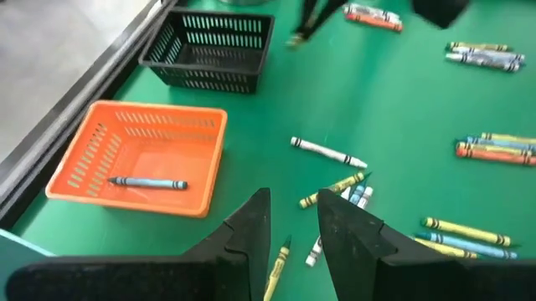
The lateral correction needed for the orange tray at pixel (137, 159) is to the left.
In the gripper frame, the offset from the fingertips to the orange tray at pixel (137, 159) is 171 mm left, 63 mm down and 207 mm forward.
